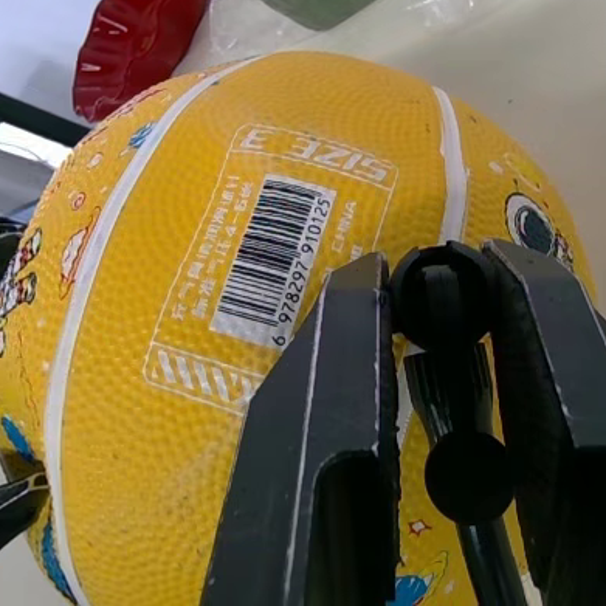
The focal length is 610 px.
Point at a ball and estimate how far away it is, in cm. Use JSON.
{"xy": [163, 279], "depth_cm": 11.3}
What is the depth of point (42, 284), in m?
0.126
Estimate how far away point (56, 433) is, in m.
0.114
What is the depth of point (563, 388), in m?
0.064
